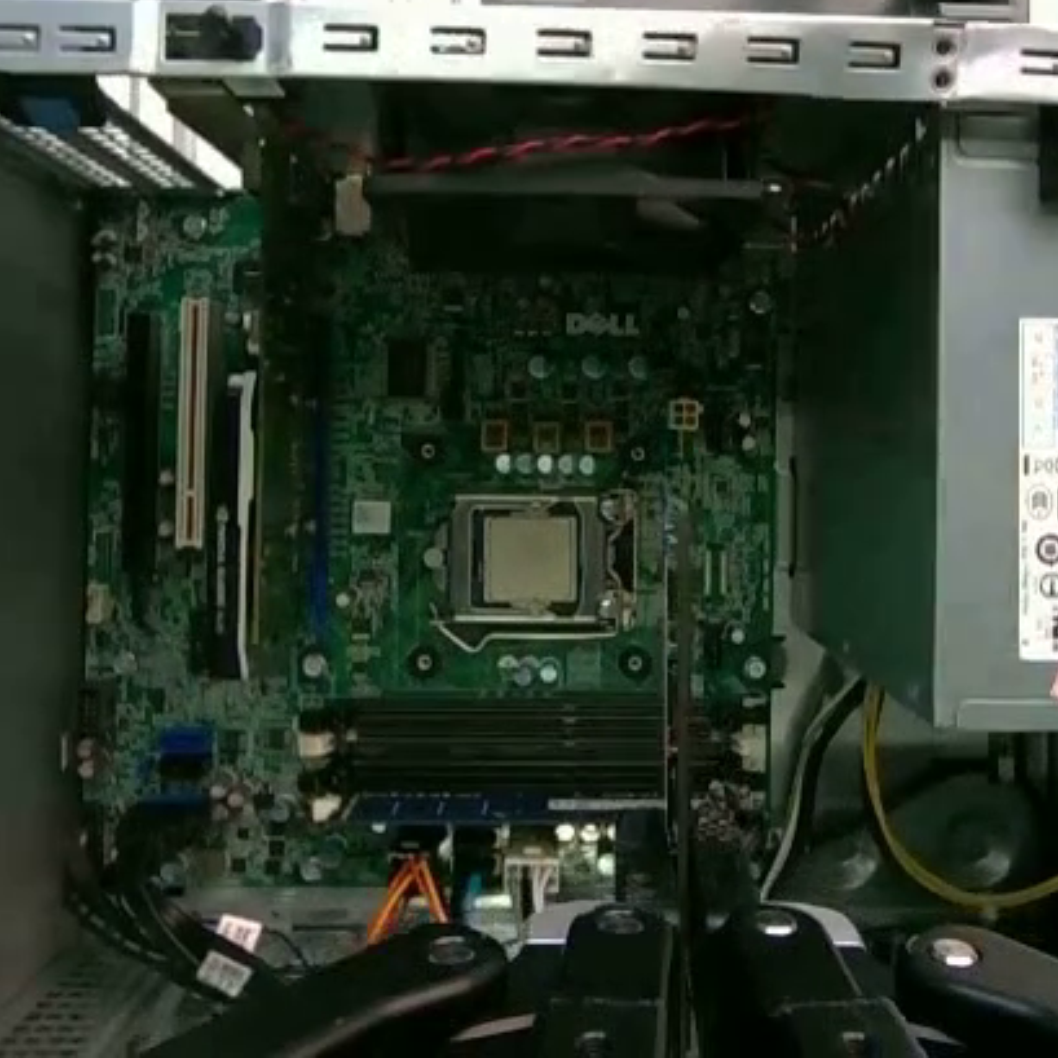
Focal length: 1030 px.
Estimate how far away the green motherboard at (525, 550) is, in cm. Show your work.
True size ~ 24.3 cm
Opposite edges: (90, 537), (775, 558)
Size in the image = sqrt((775 - 90)**2 + (558 - 537)**2) = 685 px
Distance from the camera = focal length * true size / size in the image = 1030 * 24.3 / 685 = 36.5 cm
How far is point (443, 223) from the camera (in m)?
0.268
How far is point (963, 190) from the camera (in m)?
0.232
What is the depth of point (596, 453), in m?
0.367
